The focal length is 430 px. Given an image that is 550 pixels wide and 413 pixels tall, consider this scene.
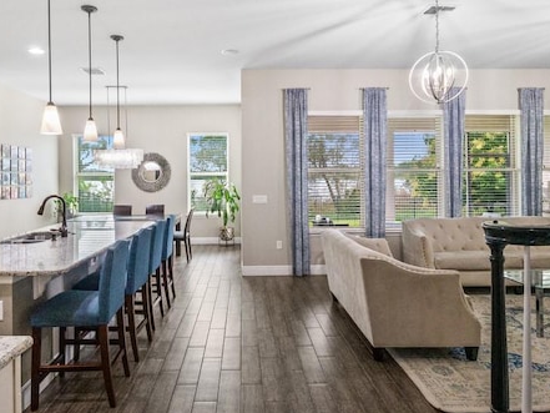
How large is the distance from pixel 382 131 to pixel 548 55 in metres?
2.25

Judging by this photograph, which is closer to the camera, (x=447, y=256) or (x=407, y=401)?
(x=407, y=401)

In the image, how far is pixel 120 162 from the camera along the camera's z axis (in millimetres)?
5722

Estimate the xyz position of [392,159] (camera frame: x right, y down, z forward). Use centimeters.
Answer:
(171, -71, 635)

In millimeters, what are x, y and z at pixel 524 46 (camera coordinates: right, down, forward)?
(2993, -1936, 5195)

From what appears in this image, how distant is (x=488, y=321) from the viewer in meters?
4.27

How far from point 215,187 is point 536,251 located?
19.0 ft

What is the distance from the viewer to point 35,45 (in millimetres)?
4672

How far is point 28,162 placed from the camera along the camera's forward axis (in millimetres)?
7439

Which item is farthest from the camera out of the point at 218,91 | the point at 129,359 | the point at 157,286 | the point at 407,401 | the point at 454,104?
the point at 218,91

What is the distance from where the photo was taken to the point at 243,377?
306cm

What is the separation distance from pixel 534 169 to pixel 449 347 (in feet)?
13.1

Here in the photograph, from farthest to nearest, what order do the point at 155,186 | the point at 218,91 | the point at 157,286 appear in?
the point at 155,186 → the point at 218,91 → the point at 157,286

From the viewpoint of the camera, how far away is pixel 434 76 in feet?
12.8

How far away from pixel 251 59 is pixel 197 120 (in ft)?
12.3

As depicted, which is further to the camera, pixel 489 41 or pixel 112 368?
pixel 489 41

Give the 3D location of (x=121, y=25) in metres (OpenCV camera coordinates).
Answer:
(-1.57, -1.85, 4.10)

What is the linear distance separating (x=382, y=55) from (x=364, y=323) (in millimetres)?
3562

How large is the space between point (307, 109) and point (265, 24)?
202 cm

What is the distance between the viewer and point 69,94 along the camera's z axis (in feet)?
24.5

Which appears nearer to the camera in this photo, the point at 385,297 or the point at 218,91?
the point at 385,297

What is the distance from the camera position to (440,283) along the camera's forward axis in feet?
10.5

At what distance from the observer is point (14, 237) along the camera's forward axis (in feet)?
12.3
